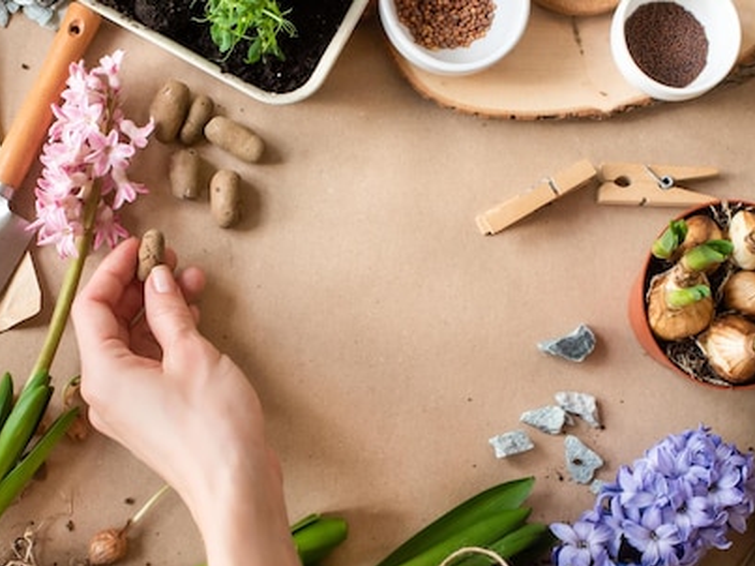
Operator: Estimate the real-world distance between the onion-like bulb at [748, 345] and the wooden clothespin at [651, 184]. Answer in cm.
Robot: 13.4 centimeters
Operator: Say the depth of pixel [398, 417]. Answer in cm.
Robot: 96.7 centimeters
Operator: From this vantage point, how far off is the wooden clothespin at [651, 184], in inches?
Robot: 38.3 inches
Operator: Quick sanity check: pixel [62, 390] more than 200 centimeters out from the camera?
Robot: No
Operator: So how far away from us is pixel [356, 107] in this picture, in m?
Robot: 0.977 meters
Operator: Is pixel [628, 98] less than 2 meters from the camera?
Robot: Yes
